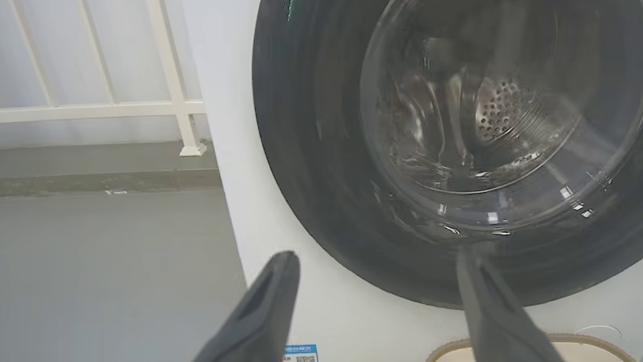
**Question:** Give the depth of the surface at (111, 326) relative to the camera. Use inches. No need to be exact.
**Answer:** 31

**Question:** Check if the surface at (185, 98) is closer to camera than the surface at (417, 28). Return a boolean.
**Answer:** false

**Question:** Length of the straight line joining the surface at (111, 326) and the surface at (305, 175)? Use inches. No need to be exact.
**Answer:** 24

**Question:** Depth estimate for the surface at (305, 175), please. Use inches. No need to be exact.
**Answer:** 15

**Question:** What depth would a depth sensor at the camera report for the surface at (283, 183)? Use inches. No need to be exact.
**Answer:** 16

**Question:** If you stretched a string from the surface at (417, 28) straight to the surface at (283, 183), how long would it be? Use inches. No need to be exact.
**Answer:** 8

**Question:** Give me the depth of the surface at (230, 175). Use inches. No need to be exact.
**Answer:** 17

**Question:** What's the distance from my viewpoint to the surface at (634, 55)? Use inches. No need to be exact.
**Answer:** 14

